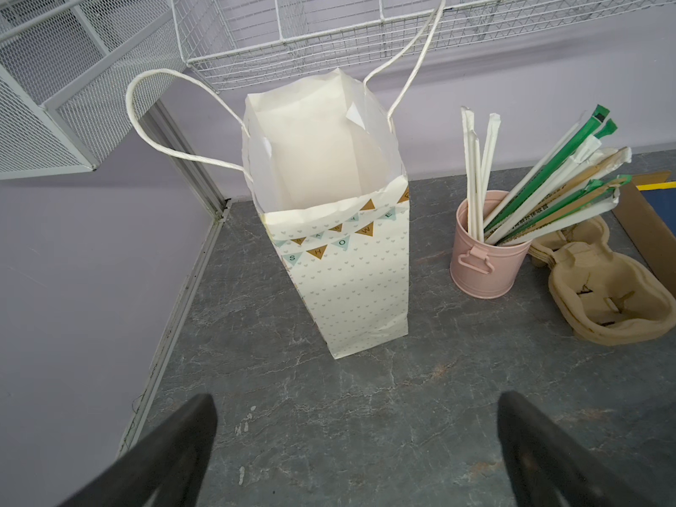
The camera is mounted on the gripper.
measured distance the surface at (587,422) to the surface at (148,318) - 0.656 m.
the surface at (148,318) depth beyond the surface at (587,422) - 0.220 m.
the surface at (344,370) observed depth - 0.400 m.
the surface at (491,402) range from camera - 0.338 m.
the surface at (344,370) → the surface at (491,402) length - 0.186 m.
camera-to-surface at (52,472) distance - 0.377 m.
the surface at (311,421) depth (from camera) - 0.373 m.
